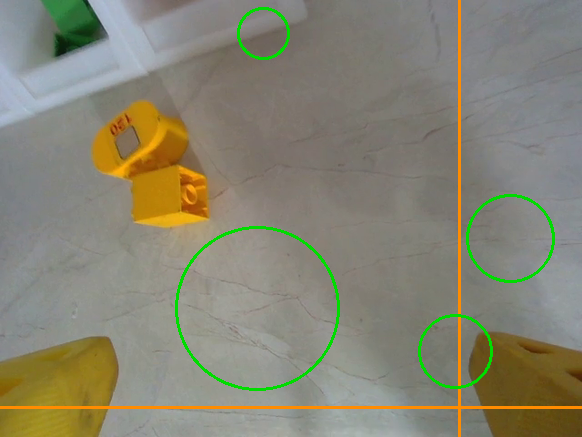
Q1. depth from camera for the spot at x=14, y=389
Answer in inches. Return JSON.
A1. {"answer_in": 2.6}

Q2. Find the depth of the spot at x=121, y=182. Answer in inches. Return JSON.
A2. {"answer_in": 11.2}

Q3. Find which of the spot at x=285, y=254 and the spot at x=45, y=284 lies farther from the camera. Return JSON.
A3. {"answer": "spot at x=45, y=284"}

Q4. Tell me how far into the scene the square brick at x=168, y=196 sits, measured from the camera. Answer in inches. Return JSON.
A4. {"answer_in": 8.9}

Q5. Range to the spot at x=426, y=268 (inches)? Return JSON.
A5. {"answer_in": 7.6}

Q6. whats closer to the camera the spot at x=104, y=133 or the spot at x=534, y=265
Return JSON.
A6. {"answer": "spot at x=534, y=265"}

